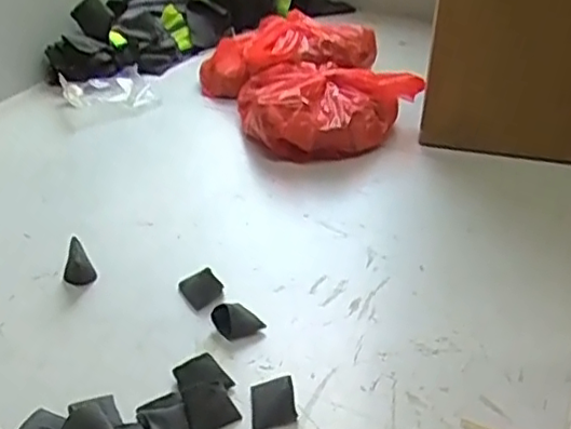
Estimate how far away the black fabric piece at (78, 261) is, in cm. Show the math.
Opposite edges: (75, 236), (75, 286)
True size: about 5.0 cm
Apparent size = 286 - 236 = 50 px
Focal length: about 660 px
Distance = focal length * true size / apparent size = 660 * 5.0 / 50 = 66.0 cm
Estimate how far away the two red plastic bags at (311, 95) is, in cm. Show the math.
Opposite edges: (252, 29), (377, 147)
True size: about 24.7 cm
Apparent size = sqrt((377 - 252)^2 + (147 - 29)^2) = 172 px
Distance = focal length * true size / apparent size = 660 * 24.7 / 172 = 94.8 cm
